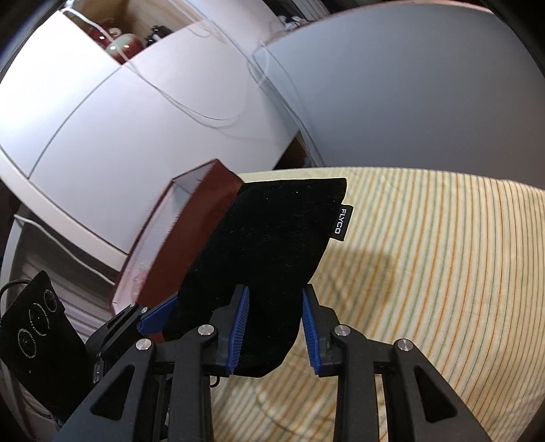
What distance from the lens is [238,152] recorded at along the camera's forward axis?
507 millimetres

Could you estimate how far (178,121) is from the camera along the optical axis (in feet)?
1.248

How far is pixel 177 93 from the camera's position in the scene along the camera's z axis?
0.355 m

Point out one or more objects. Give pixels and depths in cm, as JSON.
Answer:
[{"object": "red box", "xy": [191, 238], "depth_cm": 27.6}, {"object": "striped counter", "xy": [426, 272], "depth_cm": 14.4}]

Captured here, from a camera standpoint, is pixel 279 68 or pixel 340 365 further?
pixel 279 68

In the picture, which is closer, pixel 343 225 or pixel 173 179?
pixel 343 225

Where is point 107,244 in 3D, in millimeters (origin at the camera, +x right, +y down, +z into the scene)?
(-336, 20, 323)

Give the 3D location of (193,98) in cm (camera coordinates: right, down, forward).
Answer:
(-18.7, -31.8, 38.6)

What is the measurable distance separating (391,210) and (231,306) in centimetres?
18.3

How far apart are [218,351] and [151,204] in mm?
410

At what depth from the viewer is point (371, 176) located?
0.753 feet

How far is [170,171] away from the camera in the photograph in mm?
398

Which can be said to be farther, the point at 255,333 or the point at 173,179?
the point at 173,179

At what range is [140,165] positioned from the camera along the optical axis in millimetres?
349

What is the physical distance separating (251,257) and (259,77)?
1.916ft

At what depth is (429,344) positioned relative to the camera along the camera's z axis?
0.112m

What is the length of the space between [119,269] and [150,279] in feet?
0.651

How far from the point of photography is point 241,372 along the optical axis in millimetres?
105
